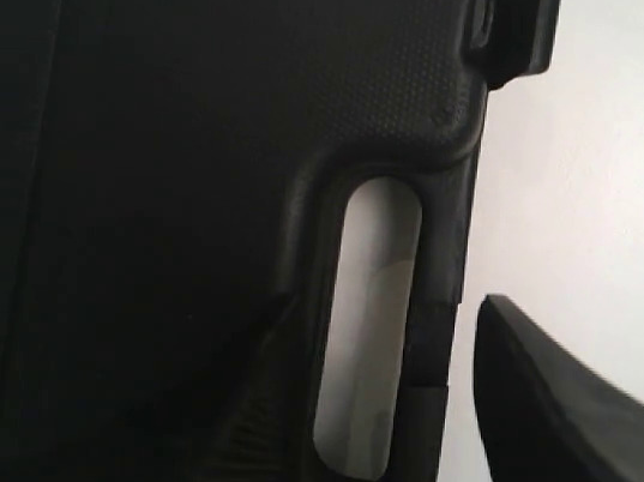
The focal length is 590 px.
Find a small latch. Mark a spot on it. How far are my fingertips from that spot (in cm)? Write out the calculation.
Where the fingertips would meet: pixel (390, 368), depth ≈ 12.0 cm
Small latch: pixel (516, 23), depth ≈ 15.5 cm
Forward = object depth - fingertip depth = 15.5 - 12.0 = 3.5 cm
Right of the fingertips ≈ 3.3 cm
Down from the fingertips ≈ -8.0 cm
Distance = √(forward² + right² + down²) = √(3.5² + 3.3² + (-8.0)²) = 9.3 cm
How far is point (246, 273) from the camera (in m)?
0.152
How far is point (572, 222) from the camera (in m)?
0.197
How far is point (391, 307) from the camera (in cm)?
19.8
